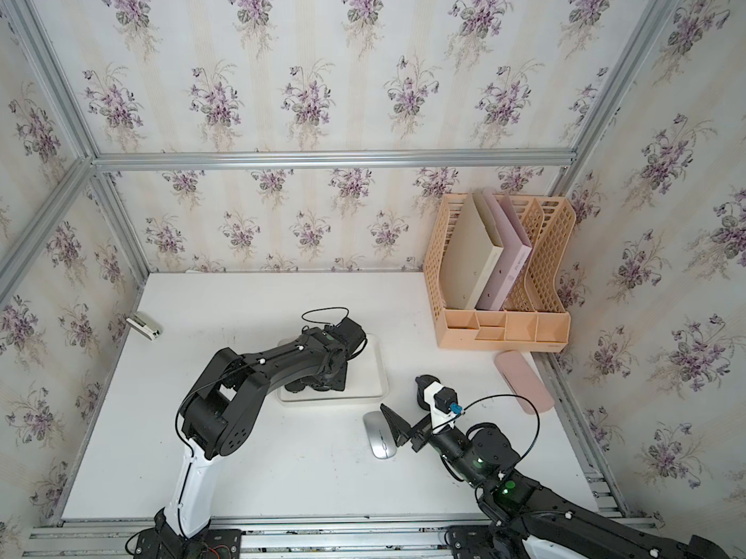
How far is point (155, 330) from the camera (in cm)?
106.1
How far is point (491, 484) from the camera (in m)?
0.606
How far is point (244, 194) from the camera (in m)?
1.073
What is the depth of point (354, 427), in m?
0.913
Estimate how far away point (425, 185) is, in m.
1.064
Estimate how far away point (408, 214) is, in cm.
113.2
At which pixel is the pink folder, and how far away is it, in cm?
(515, 254), 88.2 cm
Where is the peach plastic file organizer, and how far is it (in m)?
(534, 315), 1.015 m
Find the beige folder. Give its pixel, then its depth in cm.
(470, 253), 101.8 cm
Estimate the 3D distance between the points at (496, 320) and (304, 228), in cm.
59.2
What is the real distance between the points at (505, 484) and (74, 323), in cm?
96.6
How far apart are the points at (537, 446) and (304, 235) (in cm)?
83.3
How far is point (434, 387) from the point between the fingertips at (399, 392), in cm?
11.4
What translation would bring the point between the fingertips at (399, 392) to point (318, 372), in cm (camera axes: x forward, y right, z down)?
-7.0, -16.0, -4.9
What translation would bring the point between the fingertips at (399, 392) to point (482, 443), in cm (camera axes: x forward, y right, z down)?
-16.1, 9.5, 4.5
